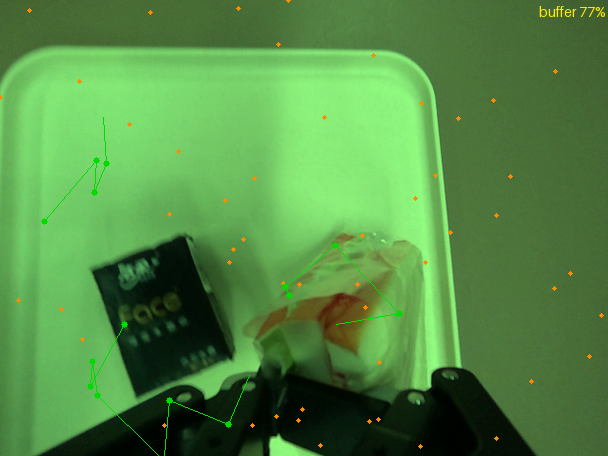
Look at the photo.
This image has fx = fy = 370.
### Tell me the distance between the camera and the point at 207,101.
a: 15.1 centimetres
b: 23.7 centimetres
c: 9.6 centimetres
b: 23.7 centimetres

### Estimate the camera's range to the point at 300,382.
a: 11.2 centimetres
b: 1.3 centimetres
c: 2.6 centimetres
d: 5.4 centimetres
a: 11.2 centimetres

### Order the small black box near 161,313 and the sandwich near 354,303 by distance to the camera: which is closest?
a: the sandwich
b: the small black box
a: the sandwich

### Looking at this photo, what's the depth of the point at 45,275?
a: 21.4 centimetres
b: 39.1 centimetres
a: 21.4 centimetres

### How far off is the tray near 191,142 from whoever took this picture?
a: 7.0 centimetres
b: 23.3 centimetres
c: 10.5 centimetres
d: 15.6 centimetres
b: 23.3 centimetres

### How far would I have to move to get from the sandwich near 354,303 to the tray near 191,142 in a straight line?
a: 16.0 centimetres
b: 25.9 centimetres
a: 16.0 centimetres

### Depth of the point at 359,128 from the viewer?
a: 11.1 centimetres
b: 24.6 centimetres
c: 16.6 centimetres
b: 24.6 centimetres

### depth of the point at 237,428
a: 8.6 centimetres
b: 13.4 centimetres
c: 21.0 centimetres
a: 8.6 centimetres

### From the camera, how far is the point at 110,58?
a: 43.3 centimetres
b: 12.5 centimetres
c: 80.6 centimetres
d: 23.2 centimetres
d: 23.2 centimetres

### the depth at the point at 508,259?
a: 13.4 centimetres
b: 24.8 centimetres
b: 24.8 centimetres

